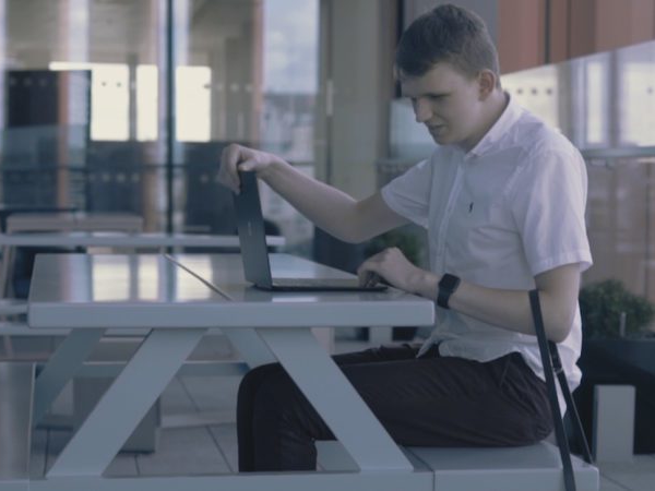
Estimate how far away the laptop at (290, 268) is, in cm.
274.8
